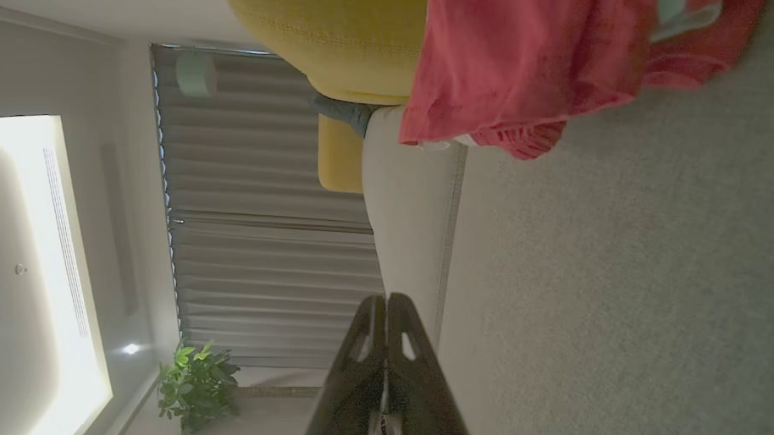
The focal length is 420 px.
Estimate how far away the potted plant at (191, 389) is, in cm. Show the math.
Real size: about 71.1 cm
Edges: (160, 411), (230, 363)
Size in pixels = sqrt((230 - 160)^2 + (411 - 363)^2) = 85 px
Distance = focal length * real size / size in pixels = 420 * 71.1 / 85 = 351.3 cm
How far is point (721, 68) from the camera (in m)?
0.124
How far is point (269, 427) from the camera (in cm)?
364.2
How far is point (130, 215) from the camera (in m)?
3.785
